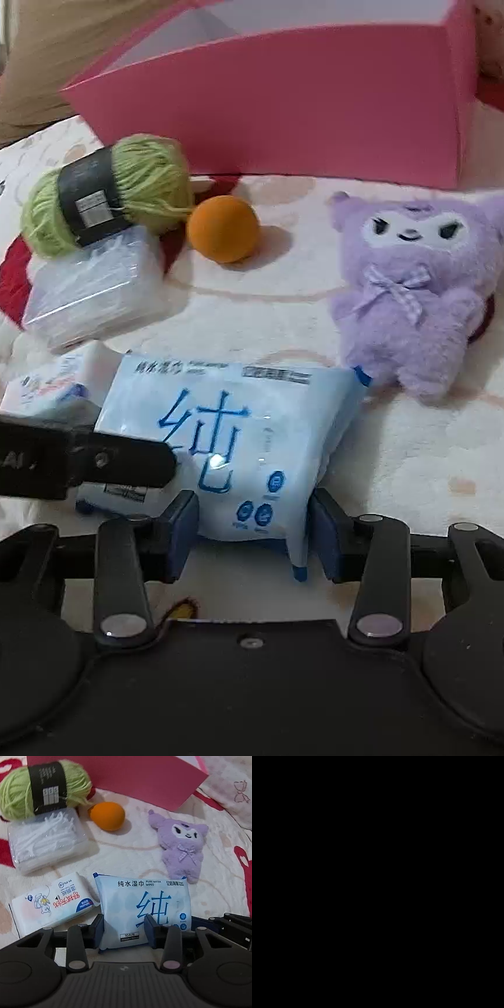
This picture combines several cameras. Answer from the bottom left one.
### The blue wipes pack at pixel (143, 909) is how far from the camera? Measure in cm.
15.7 cm

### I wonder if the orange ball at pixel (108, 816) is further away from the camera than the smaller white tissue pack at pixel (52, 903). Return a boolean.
True

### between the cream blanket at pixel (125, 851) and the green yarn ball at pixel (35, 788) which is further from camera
The cream blanket

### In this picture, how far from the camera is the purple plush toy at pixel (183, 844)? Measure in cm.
21.5 cm

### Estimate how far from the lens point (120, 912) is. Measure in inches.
5.9 in

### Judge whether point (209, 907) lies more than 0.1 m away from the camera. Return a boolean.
True

